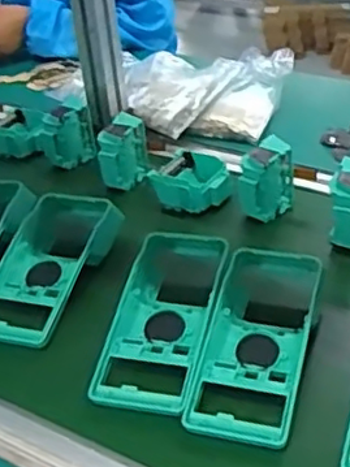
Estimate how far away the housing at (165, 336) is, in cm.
63.6
